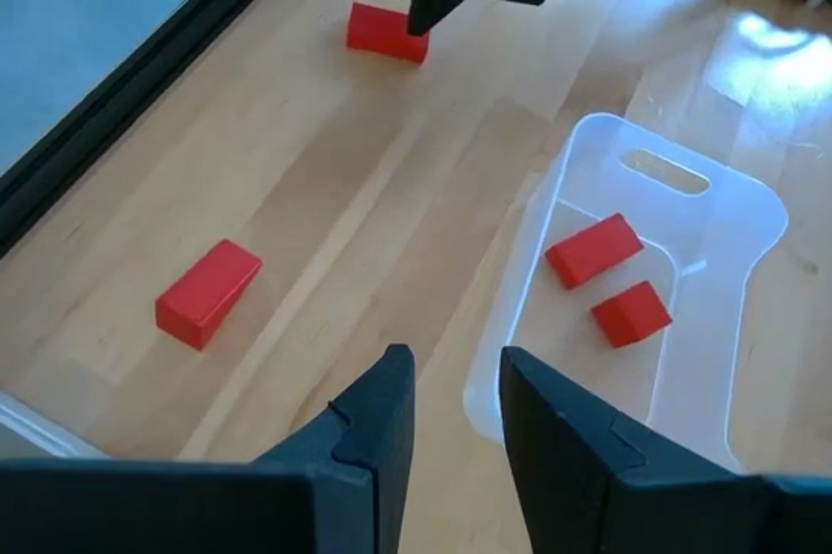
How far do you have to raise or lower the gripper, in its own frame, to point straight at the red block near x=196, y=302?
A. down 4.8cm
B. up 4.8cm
A. down 4.8cm
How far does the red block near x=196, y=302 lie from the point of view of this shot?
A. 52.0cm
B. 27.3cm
B. 27.3cm
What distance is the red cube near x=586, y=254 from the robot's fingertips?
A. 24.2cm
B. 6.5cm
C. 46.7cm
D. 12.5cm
A. 24.2cm
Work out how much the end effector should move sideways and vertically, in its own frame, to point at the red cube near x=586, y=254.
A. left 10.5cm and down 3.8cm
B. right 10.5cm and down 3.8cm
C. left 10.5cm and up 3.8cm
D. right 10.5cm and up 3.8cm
B. right 10.5cm and down 3.8cm
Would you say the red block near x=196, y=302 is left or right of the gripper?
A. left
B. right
A. left
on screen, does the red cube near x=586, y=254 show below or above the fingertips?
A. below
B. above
B. above
